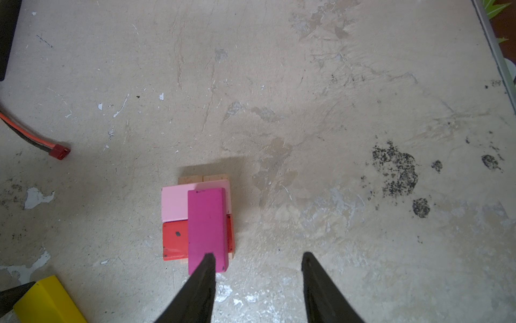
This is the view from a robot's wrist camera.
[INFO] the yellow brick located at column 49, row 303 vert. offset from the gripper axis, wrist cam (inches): 3.6 down
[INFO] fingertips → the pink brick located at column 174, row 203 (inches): 4.0
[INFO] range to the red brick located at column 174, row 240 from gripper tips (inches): 3.7
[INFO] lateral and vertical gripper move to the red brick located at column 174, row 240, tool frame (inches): 2.8 left and 1.6 down
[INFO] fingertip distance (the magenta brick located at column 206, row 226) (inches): 2.5
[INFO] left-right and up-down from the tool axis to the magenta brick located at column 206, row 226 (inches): 1.5 left and 0.8 down
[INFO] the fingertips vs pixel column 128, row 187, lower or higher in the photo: lower
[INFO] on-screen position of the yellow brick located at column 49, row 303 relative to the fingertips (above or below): below
